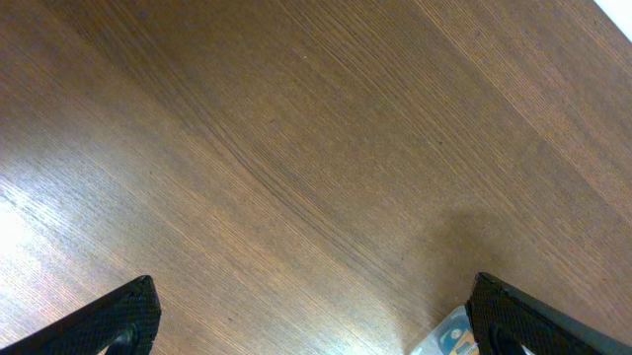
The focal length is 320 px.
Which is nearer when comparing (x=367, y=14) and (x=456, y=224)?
(x=367, y=14)

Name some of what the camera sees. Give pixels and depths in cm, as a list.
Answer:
- blue label (449, 338): 38.4 cm

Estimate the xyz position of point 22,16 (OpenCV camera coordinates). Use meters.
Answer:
(-0.315, -0.174, 0.341)

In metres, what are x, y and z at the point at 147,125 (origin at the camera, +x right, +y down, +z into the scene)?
(-0.191, -0.059, 0.360)

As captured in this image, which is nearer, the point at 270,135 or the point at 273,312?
the point at 270,135

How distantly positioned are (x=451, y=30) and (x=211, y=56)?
276mm

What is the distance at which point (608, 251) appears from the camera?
16.10 inches

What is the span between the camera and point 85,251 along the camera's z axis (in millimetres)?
373

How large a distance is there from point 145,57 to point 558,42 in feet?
1.59

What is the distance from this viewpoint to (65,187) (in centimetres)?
36.3

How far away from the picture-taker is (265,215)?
0.38 meters

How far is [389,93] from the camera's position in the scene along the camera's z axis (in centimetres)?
37.1

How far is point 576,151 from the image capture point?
398mm

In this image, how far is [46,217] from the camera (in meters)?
0.37

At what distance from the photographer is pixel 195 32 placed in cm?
35.2

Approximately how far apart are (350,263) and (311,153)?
5.60 inches

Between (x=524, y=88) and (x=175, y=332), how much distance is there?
1.713ft

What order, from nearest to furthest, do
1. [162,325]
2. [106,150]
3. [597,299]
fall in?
1. [106,150]
2. [162,325]
3. [597,299]
